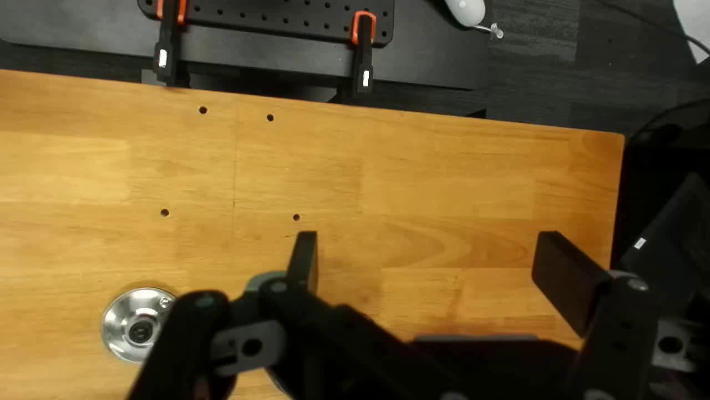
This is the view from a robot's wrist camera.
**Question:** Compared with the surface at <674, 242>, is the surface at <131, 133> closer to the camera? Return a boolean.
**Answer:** True

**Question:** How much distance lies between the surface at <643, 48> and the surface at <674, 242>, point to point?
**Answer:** 811 mm

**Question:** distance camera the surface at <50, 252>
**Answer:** 471 mm

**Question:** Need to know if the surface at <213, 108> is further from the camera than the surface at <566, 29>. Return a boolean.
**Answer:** False

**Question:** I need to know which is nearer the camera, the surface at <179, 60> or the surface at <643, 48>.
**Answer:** The surface at <179, 60>

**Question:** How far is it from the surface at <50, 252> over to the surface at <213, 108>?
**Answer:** 250 mm

